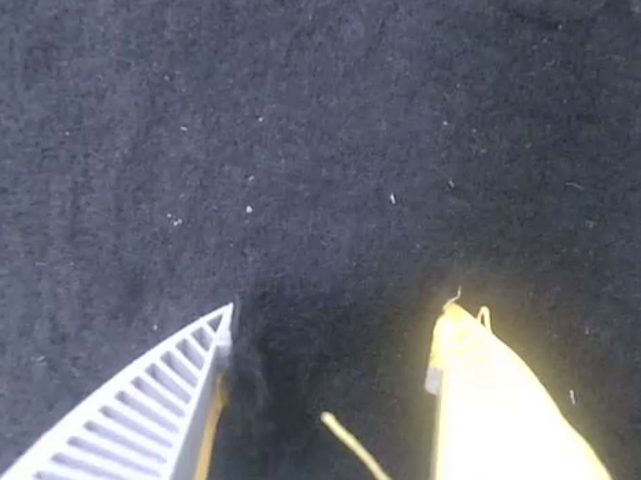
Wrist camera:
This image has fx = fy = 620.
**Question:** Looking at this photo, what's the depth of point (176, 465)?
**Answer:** 0.085 m.

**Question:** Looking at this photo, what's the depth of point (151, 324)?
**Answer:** 0.134 m.

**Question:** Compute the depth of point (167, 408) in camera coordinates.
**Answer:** 0.094 m.

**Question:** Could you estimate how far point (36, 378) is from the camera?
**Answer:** 0.131 m.

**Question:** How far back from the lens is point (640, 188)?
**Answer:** 0.148 m.

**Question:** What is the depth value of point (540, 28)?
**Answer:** 0.147 m.

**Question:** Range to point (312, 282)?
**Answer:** 0.138 m.

